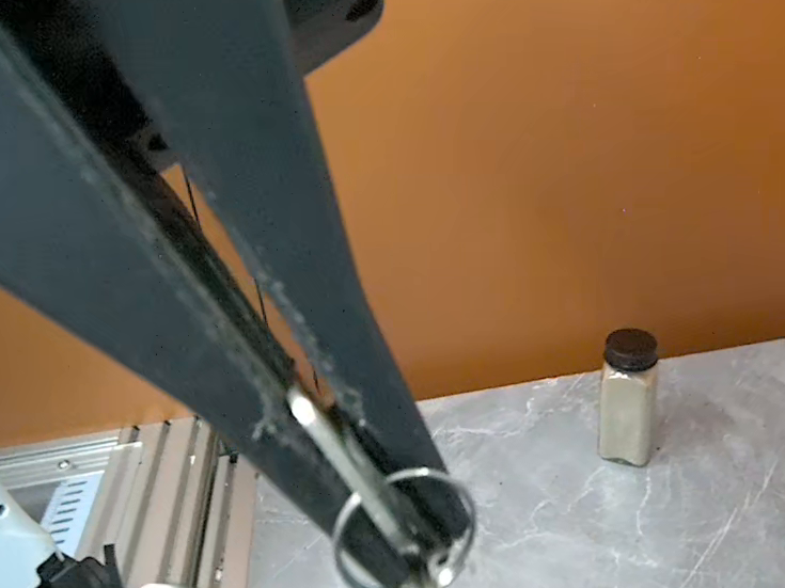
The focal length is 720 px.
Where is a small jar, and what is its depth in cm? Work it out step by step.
Location: (627, 347)
Edges: (624, 463), (631, 328)
Span in the image = √((631 − 624)² + (463 − 328)²) = 135 px
Physical span ≈ 11.2 cm
Distance = focal length × physical span ÷ span in the image = 720 × 11.2 ÷ 135 = 59.7 cm
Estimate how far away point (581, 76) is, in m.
0.630
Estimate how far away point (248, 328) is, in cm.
8.4
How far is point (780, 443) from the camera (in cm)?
63.4
